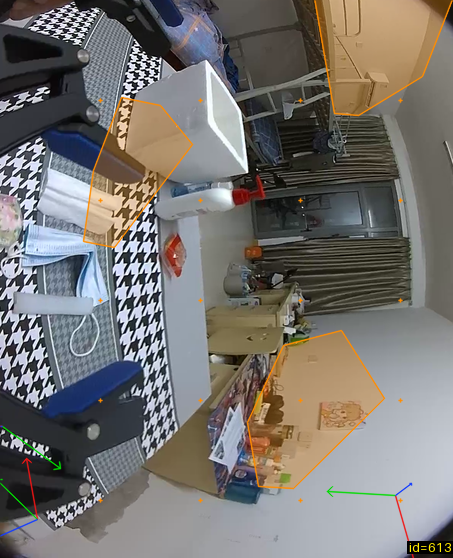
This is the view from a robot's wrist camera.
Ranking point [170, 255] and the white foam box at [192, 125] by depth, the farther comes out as point [170, 255].
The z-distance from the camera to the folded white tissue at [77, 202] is 23.2 cm.
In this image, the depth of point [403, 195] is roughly 292.1 cm.
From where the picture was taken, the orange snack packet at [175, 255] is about 42.7 cm away.
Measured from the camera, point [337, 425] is 109.7 cm away.
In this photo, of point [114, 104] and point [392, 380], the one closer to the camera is point [114, 104].
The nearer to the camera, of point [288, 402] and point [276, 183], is point [288, 402].
